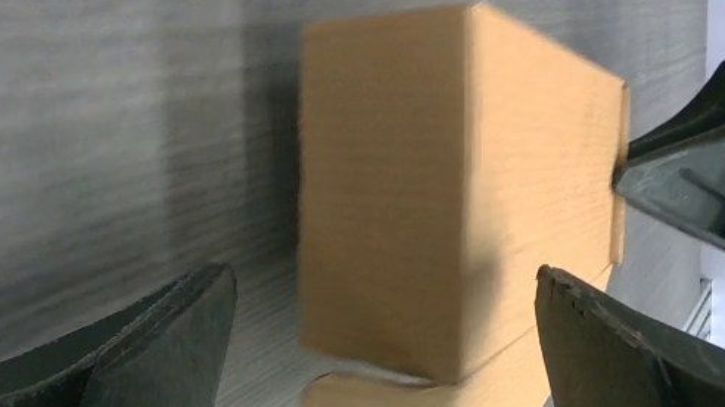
**Question:** What's the approach distance from the fingertips to the cardboard at (464,142)? Measure in cm. Reply in plain English.
**Answer:** Only counting the approach direction, the cardboard at (464,142) is forward of the fingertip plane by 1.2cm.

**Question:** How far is the cardboard at (464,142) laterally from where the fingertips are? Measure in cm. Reply in plain English.
**Answer:** Centering the tool tip on the cardboard at (464,142) calls for a sideways translation of 1.9cm to the right.

